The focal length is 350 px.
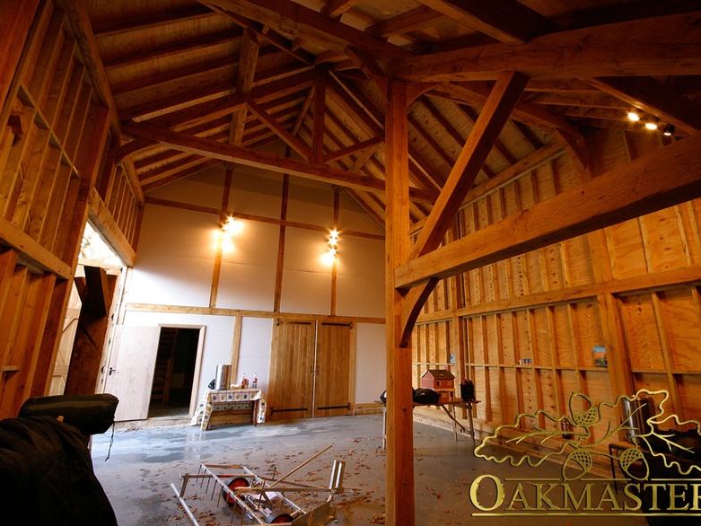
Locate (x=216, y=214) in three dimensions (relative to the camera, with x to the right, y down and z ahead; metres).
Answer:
(-3.32, -1.22, 8.80)

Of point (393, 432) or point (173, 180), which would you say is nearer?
point (393, 432)

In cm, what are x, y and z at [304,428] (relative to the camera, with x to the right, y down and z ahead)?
(-94, 344, 724)

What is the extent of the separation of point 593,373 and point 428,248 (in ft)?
11.7

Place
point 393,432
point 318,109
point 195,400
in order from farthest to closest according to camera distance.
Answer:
point 195,400
point 318,109
point 393,432

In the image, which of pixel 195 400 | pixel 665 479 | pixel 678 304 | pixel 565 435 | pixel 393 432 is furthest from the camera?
pixel 195 400

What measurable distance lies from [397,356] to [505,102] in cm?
222

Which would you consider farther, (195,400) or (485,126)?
(195,400)

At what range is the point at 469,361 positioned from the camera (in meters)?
6.79

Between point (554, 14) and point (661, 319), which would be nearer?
point (554, 14)

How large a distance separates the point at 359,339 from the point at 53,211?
23.4 feet

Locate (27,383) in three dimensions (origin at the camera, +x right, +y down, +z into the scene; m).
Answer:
(-3.00, 1.13, 3.36)

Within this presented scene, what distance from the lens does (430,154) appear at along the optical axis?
745 centimetres

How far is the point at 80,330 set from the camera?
296 centimetres

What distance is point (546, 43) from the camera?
2260 millimetres

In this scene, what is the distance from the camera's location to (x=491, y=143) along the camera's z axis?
2.56 m

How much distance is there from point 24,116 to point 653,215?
6419mm

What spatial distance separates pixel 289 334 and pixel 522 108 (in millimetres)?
6948

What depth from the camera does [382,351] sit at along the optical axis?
962 centimetres

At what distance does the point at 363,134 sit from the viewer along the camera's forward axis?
8.17 meters

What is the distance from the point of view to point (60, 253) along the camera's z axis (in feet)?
13.2

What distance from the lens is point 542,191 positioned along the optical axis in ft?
18.8

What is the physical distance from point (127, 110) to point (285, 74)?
9.45ft
